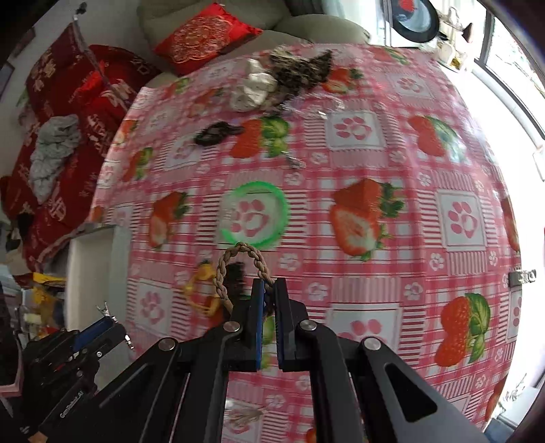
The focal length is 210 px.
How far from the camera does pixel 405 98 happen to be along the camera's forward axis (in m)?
0.219

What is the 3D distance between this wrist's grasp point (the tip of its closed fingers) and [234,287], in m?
0.088

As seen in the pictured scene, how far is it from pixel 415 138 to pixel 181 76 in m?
0.910

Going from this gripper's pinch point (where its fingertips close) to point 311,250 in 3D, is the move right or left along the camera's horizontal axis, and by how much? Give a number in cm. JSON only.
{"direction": "right", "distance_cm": 4.3}

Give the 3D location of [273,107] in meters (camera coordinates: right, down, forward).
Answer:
(0.009, -0.184, 0.269)

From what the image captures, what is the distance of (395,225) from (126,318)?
37.1 cm

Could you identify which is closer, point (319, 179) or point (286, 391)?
point (286, 391)

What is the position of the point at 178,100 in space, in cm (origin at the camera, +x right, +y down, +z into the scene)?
(-20.1, -30.1, 37.8)

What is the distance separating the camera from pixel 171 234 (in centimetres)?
26.0

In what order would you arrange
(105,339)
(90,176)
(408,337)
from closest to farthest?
(105,339) < (408,337) < (90,176)

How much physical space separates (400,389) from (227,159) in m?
0.287

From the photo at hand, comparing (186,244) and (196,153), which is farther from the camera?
(196,153)

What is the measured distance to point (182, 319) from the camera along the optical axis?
0.220m

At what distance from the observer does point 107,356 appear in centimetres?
23.4

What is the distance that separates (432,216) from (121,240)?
40.5 centimetres

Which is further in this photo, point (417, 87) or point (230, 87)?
point (230, 87)

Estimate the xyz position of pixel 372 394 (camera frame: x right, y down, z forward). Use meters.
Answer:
(0.031, 0.047, 0.042)

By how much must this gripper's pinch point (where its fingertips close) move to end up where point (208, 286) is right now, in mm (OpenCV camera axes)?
(-67, 23, 94)

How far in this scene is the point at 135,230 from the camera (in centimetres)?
28.8

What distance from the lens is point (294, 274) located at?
0.660ft

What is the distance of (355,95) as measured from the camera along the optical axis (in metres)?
0.244

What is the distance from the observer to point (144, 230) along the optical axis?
0.280 metres

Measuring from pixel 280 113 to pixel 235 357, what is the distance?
0.299 metres

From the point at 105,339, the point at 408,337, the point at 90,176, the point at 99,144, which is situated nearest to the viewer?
the point at 105,339

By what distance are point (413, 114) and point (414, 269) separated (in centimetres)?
21.9

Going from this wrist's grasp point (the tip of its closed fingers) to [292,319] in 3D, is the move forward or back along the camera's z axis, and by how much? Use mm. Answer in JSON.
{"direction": "back", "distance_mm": 50}

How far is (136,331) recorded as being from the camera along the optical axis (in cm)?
23.5
